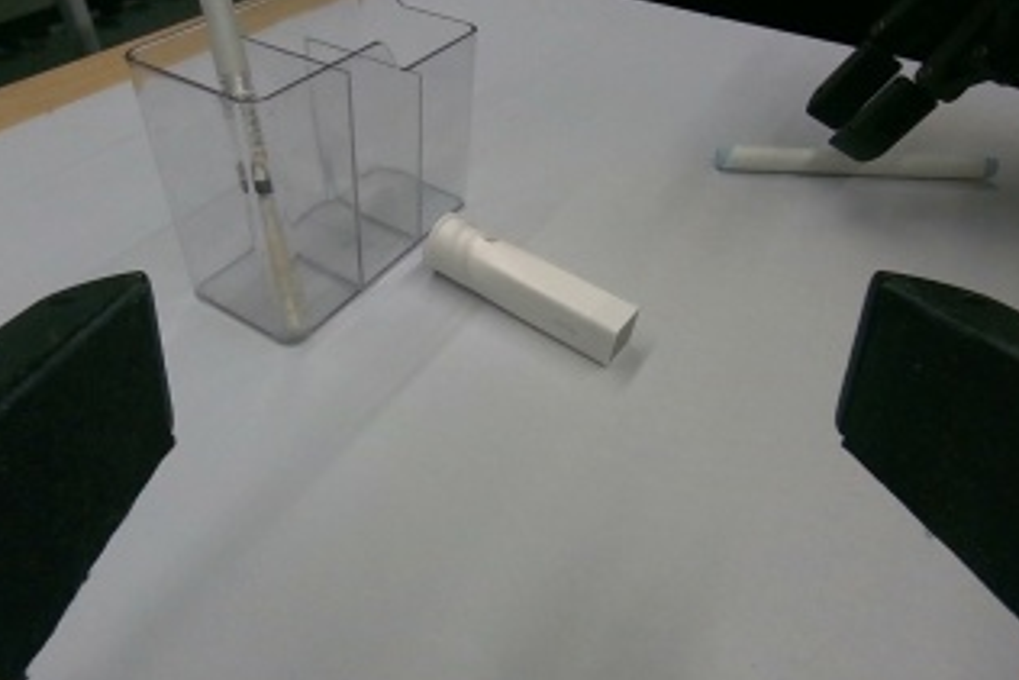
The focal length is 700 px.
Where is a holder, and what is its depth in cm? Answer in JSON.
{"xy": [362, 62], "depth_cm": 23.4}
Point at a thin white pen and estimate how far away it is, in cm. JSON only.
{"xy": [240, 66], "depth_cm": 24.7}
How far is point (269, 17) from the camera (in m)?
0.274
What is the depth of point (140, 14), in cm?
213.7
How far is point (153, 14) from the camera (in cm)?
214.2
